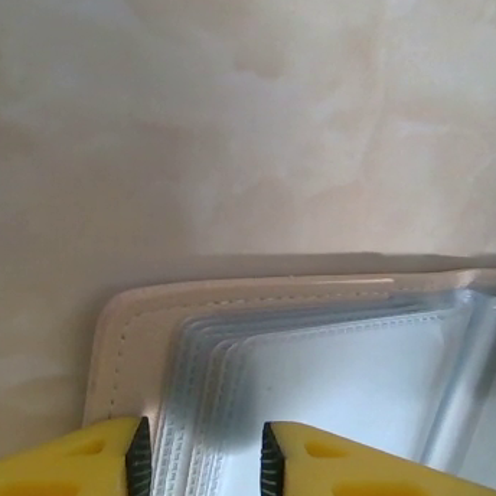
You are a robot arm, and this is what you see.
The left-right offset of the card holder at x=356, y=365 with respect to the end effector is 0.03 m right.
The image puts the card holder at x=356, y=365 at a depth of 0.12 m.
